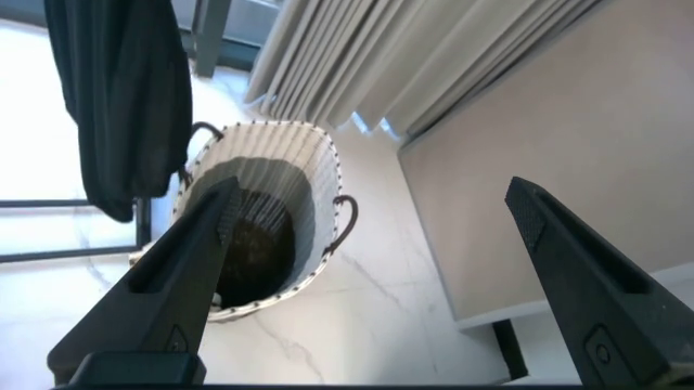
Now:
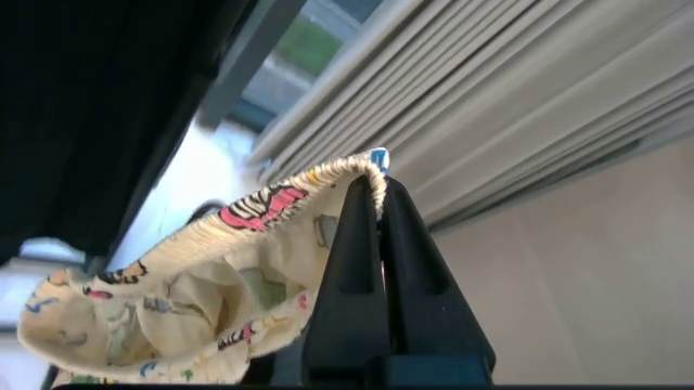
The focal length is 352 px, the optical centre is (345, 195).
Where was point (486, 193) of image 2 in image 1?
[476, 77]
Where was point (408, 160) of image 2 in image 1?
[387, 63]
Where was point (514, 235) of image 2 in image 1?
[503, 112]
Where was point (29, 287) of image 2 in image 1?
[107, 225]
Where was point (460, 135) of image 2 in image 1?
[432, 26]
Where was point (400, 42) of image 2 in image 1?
out of view
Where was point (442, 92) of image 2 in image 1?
out of view
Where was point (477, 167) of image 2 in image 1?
[459, 53]
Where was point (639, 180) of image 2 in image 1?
[615, 28]
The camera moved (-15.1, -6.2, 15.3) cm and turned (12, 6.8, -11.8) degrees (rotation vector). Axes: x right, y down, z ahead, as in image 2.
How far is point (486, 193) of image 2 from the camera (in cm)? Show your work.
Match in image 1: (476, 77)
Lens distortion: small
Corrected for the turn = (476, 77) rotated by (-12, -6.8, 11.8) degrees = (439, 180)
Shift in x = 439 - 486 = -47 px
Pixels from centre = 439 - 345 = 94 px
Depth = (focal length * move right - pixels from centre * move ahead) / shift = (352 * (-15.1) - 94 * 15.3) / (-47) = (-5315.2 - 1438.2) / (-47) = -6753.4 / (-47) = 143.7 cm
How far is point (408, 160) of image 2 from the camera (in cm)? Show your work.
Match in image 1: (387, 63)
Lens distortion: small
Corrected for the turn = (387, 63) rotated by (-12, -6.8, 11.8) degrees = (361, 149)
Shift in x = 361 - 408 = -47 px
Pixels from centre = 361 - 345 = 16 px
Depth = (focal length * move right - pixels from centre * move ahead) / shift = (352 * (-15.1) - 16 * 15.3) / (-47) = (-5315.2 - 244.8) / (-47) = -5560 / (-47) = 118.3 cm
